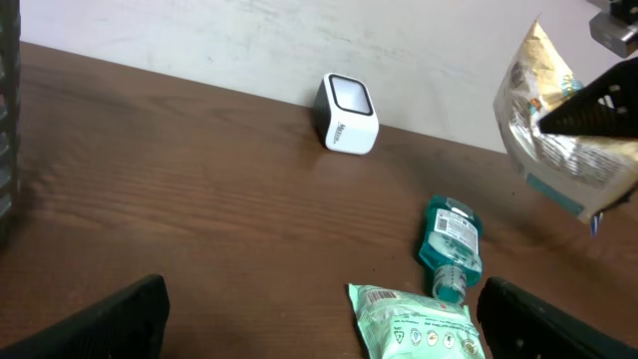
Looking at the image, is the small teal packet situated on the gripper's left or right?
My answer: right.
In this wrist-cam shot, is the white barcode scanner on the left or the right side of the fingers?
Right!
